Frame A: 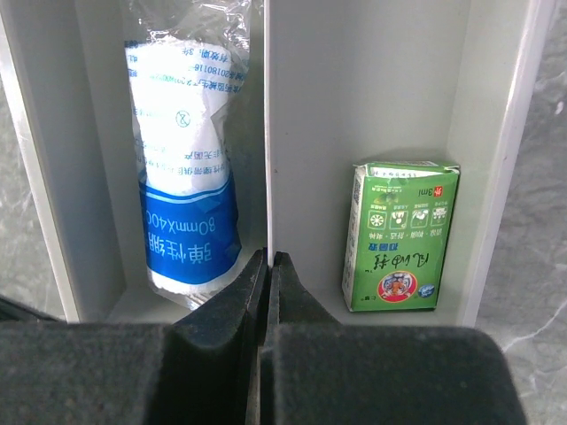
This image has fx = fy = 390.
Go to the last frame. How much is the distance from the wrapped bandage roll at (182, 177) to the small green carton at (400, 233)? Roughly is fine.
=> 8 cm.
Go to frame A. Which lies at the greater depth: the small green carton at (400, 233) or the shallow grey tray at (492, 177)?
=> The small green carton.
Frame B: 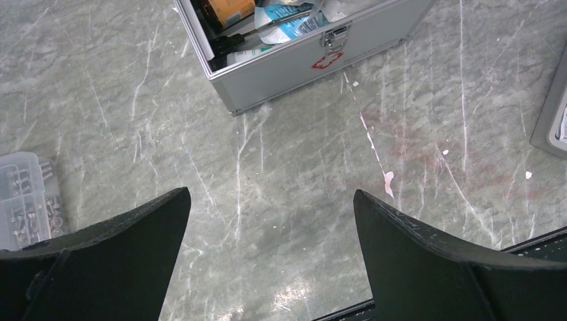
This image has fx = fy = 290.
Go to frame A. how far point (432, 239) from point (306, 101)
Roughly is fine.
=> 7 cm.
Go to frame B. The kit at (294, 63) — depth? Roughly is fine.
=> 29 cm.
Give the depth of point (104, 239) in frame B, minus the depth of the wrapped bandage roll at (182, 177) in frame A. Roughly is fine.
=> -4 cm.
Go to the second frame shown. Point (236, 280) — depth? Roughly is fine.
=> 34 cm.
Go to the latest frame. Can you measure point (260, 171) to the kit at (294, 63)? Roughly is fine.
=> 14 cm.
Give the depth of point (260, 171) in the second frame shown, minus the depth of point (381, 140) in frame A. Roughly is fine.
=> 22 cm.
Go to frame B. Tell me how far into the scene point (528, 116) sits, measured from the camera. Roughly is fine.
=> 37 cm.
